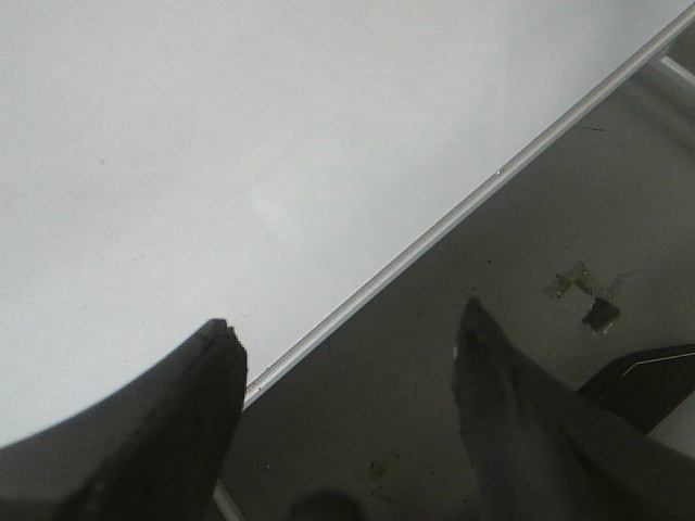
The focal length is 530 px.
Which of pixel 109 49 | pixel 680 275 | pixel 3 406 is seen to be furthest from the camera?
pixel 680 275

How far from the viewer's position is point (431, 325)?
114.7cm

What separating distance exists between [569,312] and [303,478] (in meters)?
0.64

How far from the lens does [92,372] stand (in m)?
0.38

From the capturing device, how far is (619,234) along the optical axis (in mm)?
1133

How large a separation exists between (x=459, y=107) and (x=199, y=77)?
0.682ft

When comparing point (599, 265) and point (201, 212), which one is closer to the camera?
point (201, 212)

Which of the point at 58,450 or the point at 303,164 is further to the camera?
the point at 303,164

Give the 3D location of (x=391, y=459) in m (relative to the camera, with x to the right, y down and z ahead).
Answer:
(0.086, 0.450, 1.078)

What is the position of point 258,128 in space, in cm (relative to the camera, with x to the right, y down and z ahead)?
(-5.9, -7.1, 35.2)

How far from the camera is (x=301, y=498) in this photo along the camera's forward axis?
1089 mm

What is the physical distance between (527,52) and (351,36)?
0.533 feet

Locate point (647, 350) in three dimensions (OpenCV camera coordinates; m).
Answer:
(0.583, 0.222, 1.046)

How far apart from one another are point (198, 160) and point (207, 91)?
44 millimetres

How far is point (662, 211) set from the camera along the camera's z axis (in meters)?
1.13

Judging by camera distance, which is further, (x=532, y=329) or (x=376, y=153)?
(x=532, y=329)

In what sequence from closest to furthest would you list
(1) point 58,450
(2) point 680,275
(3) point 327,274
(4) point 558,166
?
(1) point 58,450, (3) point 327,274, (2) point 680,275, (4) point 558,166

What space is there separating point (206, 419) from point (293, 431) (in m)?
1.11

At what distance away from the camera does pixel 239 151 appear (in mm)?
352

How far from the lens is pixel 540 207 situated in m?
1.18

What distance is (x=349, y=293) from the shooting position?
1.517 feet

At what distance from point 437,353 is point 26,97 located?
0.97m

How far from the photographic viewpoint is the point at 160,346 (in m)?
0.39
